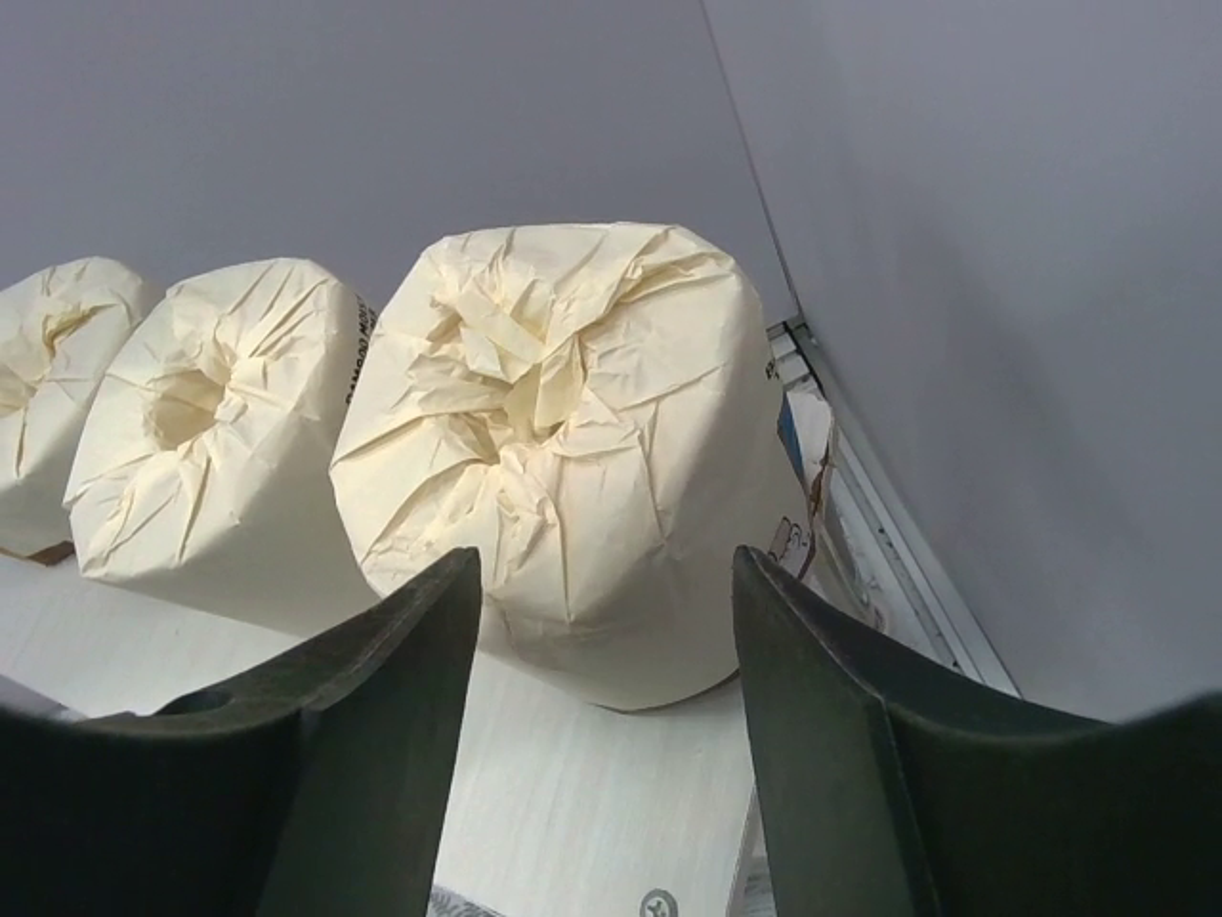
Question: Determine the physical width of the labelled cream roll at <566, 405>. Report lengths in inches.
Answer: It's about 4.9 inches across.

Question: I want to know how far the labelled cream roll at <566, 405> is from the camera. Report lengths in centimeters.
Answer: 17.4 centimeters.

